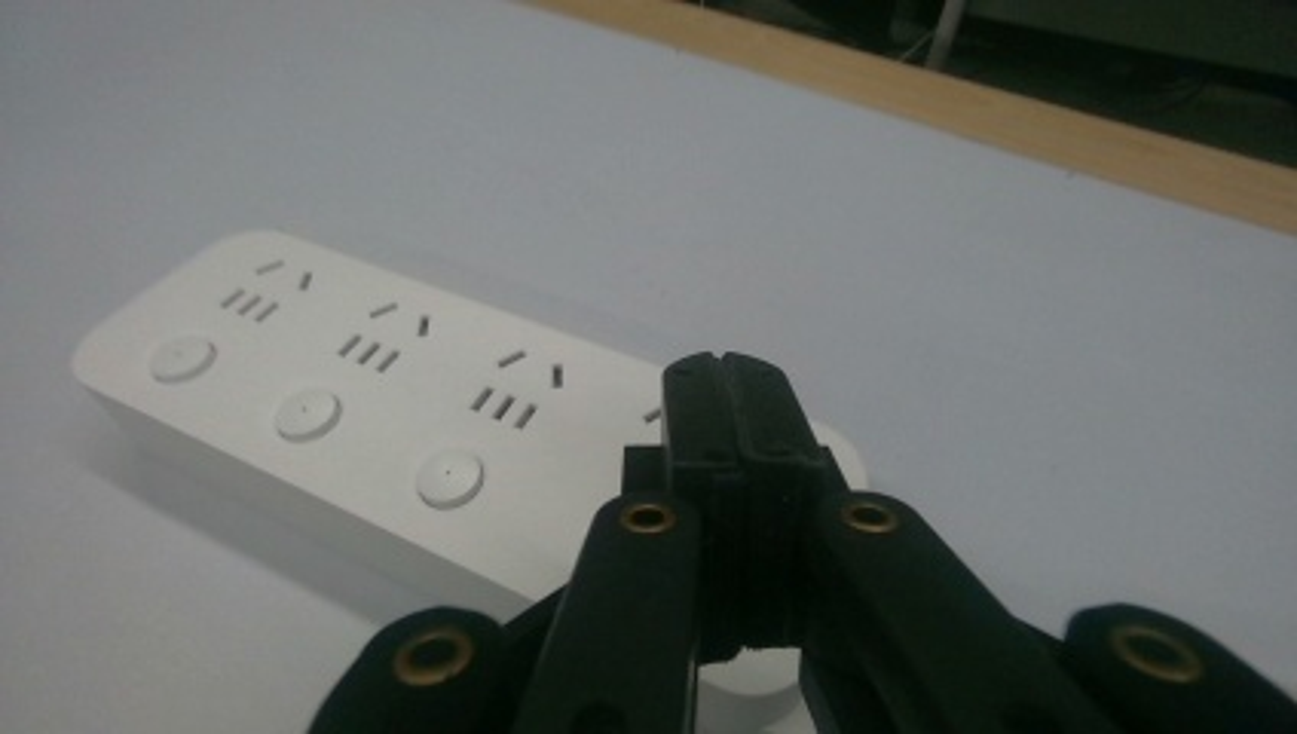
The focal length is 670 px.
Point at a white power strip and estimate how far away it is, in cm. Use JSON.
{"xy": [420, 423], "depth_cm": 16.3}
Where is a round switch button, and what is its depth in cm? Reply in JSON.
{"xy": [307, 414], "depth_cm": 16.2}
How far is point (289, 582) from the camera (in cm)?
16.8
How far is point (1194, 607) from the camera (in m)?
0.166
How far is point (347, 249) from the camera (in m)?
0.251
